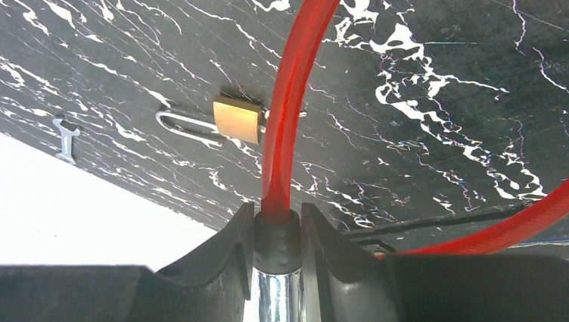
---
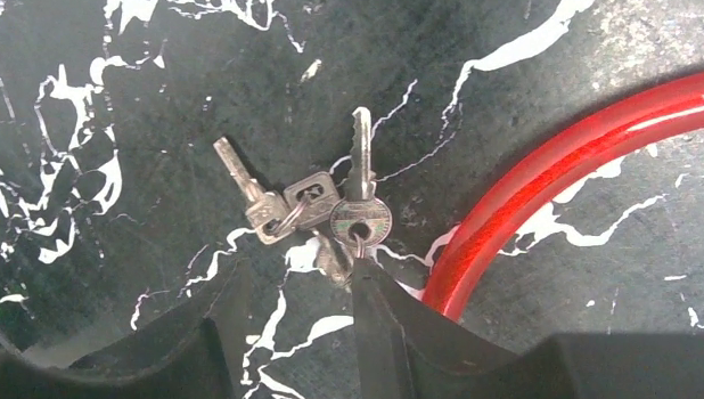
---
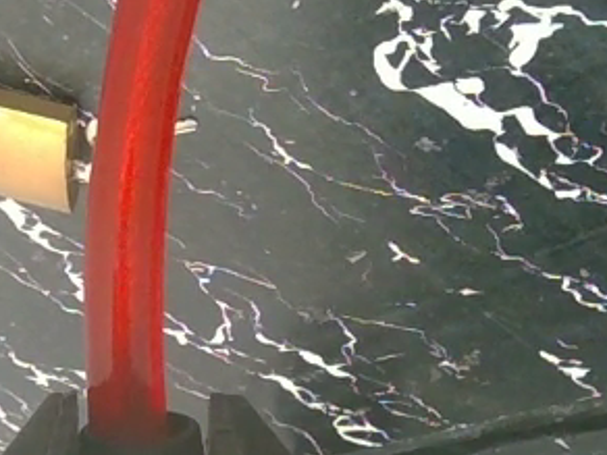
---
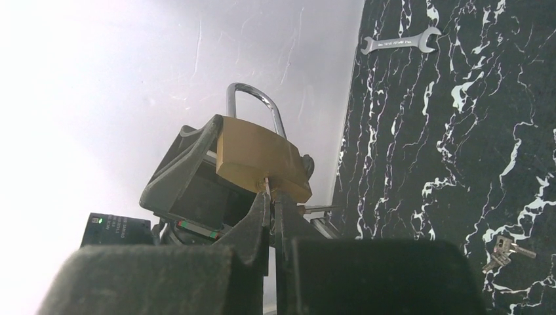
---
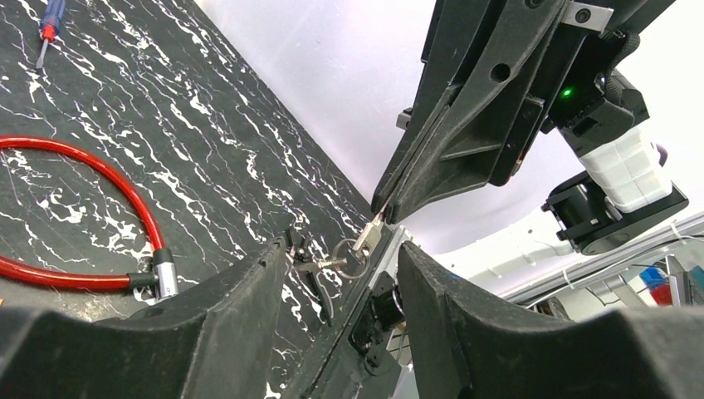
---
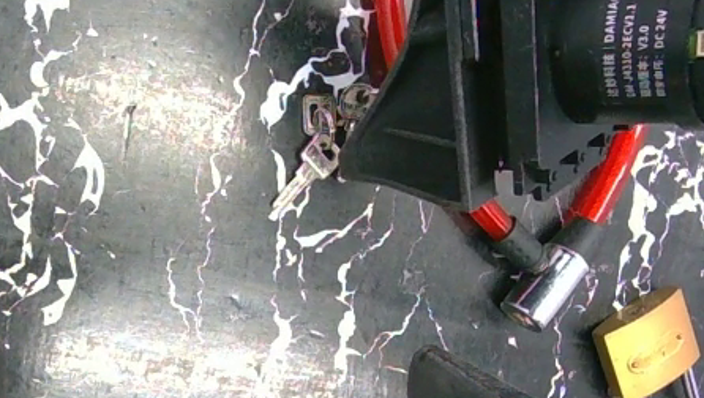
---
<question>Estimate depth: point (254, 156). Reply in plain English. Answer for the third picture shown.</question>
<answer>From the lens, point (254, 156) is about 0.332 m away.</answer>
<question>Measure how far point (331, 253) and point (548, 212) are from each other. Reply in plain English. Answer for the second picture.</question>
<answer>The estimated distance from point (548, 212) to point (331, 253) is 0.069 m.</answer>
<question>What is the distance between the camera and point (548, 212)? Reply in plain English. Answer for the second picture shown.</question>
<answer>From where the picture was taken, point (548, 212) is about 0.146 m away.</answer>
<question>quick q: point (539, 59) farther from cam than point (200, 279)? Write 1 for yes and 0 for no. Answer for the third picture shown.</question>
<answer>0</answer>
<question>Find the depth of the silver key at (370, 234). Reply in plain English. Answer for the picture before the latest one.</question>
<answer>The camera is separated from the silver key at (370, 234) by 0.158 m.</answer>
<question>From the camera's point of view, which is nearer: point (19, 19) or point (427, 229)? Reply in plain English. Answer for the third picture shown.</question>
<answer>In the depth comparison of point (19, 19) and point (427, 229), the closer one is point (19, 19).</answer>
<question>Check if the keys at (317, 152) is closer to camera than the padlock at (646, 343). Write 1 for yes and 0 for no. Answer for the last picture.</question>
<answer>1</answer>
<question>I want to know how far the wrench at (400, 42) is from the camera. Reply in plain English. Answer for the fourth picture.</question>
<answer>Relative to the camera, the wrench at (400, 42) sits at a depth of 0.490 m.</answer>
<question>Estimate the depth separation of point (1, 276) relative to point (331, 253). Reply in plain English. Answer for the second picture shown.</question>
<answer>With point (331, 253) set to zero depth, point (1, 276) sits at 0.064 m.</answer>
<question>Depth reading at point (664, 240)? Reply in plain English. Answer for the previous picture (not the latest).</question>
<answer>As far as I can tell, point (664, 240) is 0.673 m from the camera.</answer>
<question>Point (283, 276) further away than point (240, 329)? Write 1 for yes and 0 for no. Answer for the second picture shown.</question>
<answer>1</answer>
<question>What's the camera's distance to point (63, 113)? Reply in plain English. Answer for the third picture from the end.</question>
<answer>From where the picture was taken, point (63, 113) is about 0.500 m away.</answer>
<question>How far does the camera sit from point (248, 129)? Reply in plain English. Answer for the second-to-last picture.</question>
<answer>Point (248, 129) sits 0.696 m from the camera.</answer>
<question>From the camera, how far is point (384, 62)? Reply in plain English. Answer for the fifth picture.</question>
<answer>The depth at point (384, 62) is 0.749 m.</answer>
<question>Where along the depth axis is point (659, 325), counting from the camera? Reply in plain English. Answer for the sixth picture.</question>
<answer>From where the picture was taken, point (659, 325) is about 0.400 m away.</answer>
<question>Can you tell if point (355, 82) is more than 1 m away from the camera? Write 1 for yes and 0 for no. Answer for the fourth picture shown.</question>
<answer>0</answer>
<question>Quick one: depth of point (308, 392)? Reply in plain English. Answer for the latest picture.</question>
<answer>The estimated depth of point (308, 392) from the camera is 0.324 m.</answer>
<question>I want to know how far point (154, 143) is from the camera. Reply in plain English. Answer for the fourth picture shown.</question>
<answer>The photo places point (154, 143) at a depth of 0.578 m.</answer>
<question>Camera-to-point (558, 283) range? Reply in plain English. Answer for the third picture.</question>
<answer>As far as I can tell, point (558, 283) is 0.366 m from the camera.</answer>
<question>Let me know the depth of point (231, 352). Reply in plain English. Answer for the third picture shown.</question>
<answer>The range from the camera to point (231, 352) is 0.454 m.</answer>
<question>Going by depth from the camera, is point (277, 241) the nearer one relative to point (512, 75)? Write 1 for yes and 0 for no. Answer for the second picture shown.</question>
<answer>0</answer>
